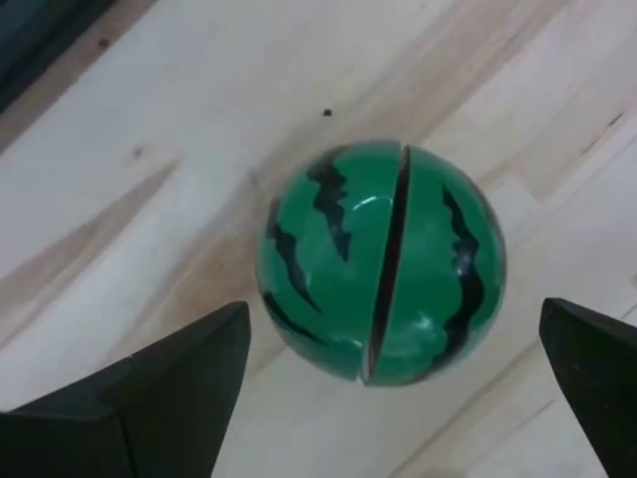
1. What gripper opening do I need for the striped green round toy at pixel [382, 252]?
About 5.6 cm.
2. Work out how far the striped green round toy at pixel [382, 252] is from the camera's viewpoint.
Somewhere near 8.6 cm.
